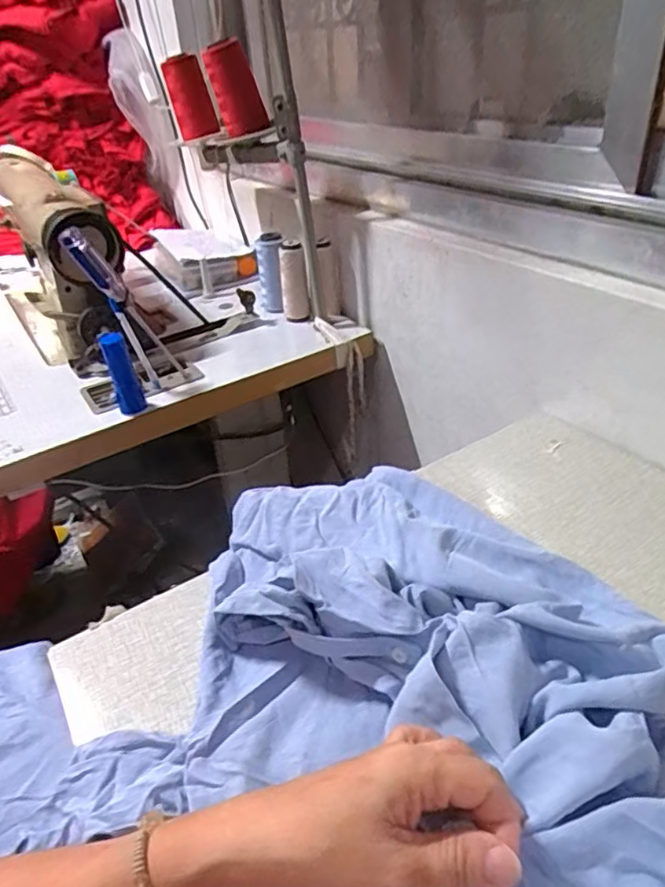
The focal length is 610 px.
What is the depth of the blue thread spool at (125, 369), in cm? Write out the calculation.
Edges: (110, 331), (135, 415)
Actual size ≈ 10.3 cm
Size in pixels = √((135 − 110)² + (415 − 331)²) = 88 px
Depth = focal length × actual size / size in pixels = 610 × 10.3 / 88 = 71.4 cm
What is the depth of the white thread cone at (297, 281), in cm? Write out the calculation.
Edges: (289, 241), (297, 322)
Actual size ≈ 12.2 cm
Size in pixels = √((297 − 289)² + (322 − 241)²) = 81 px
Depth = focal length × actual size / size in pixels = 610 × 12.2 / 81 = 91.9 cm
